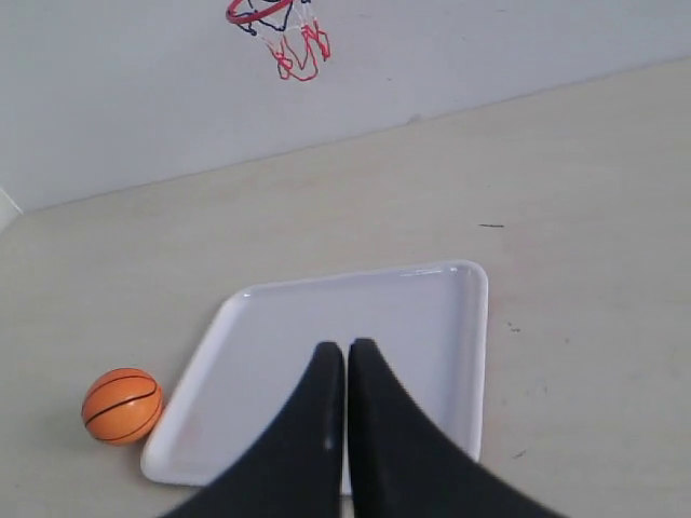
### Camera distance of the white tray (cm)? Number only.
36.5

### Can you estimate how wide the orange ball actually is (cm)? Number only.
5.8

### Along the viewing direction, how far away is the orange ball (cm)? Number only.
41.1

